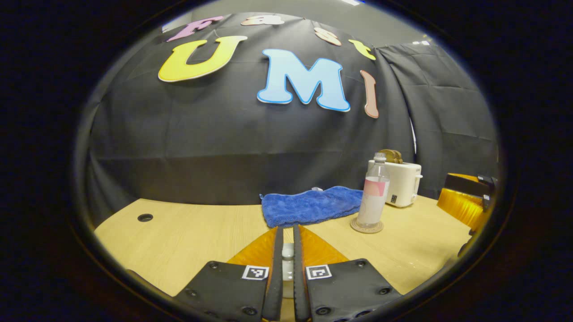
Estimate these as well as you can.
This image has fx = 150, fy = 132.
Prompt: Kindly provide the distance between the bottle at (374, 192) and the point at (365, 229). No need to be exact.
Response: 12cm

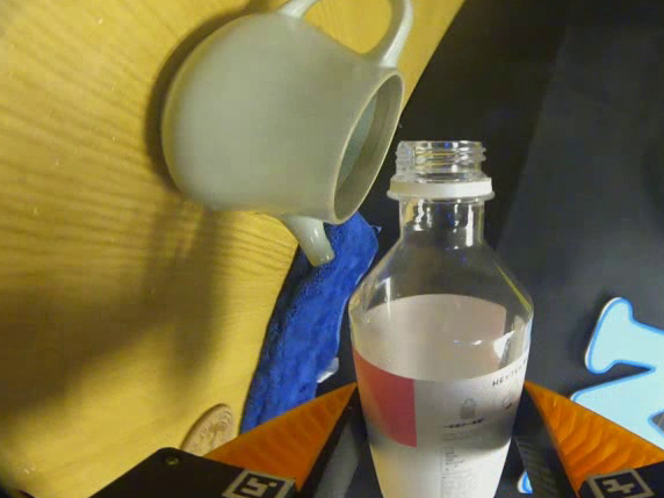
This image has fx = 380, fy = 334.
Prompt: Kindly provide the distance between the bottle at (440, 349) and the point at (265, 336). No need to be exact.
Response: 15cm

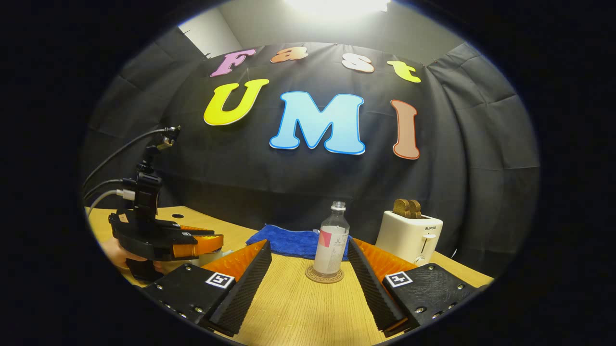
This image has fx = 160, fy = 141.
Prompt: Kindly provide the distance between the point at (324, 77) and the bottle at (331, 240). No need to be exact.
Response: 74cm

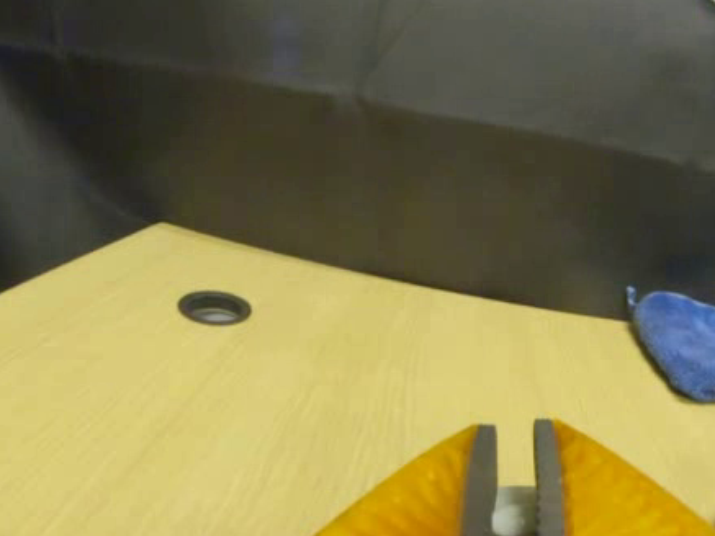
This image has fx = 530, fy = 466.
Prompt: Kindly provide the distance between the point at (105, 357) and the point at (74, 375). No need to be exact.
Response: 3cm

